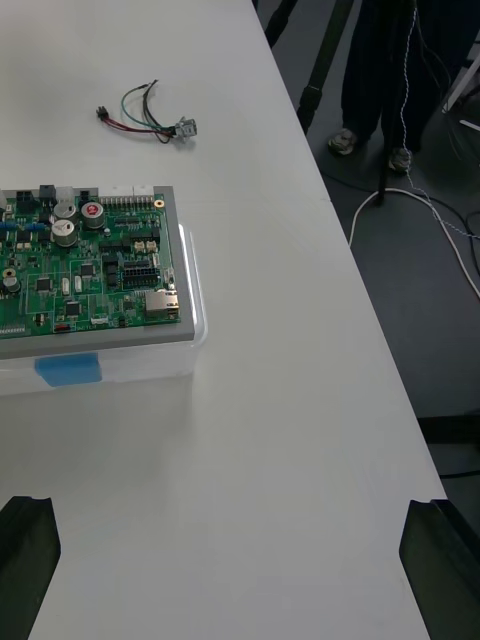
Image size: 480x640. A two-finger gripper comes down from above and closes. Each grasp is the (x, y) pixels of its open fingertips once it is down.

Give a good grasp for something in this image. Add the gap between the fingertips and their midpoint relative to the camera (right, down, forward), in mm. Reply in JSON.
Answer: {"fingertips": [[159, 282], [165, 329]], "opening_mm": 43, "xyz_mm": [-58, -13, 317]}

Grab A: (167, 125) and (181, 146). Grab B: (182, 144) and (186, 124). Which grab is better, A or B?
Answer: B

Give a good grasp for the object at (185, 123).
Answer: [[170, 136], [201, 134]]

